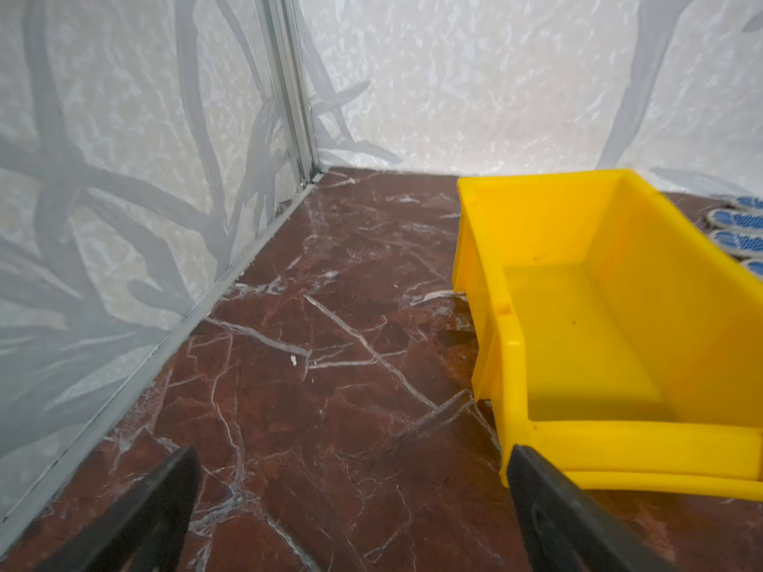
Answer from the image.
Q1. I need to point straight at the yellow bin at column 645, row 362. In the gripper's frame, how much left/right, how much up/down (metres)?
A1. 0.193 m right, 0.050 m down.

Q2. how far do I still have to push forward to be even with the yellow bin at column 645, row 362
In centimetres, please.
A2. 10.3 cm.

